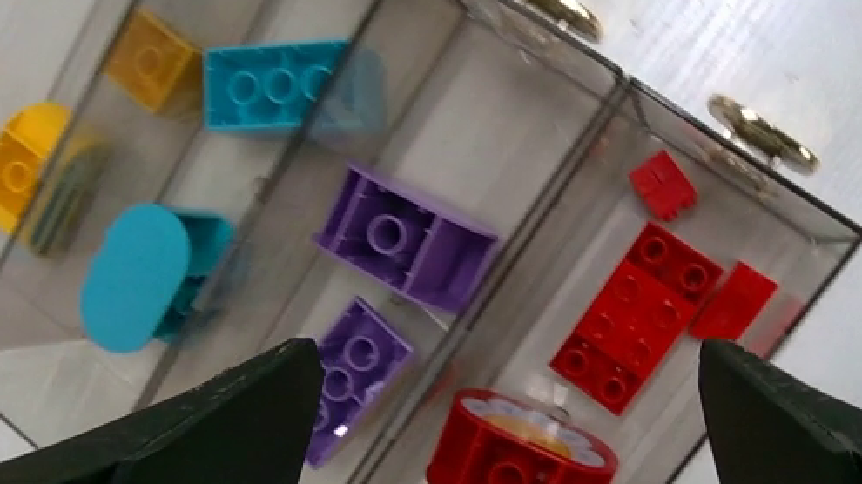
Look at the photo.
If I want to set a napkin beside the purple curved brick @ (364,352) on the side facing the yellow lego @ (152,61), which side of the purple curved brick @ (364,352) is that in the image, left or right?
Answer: Left
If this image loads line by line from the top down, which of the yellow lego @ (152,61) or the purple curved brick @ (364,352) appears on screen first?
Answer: The yellow lego
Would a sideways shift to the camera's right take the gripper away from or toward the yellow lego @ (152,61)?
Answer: Away from
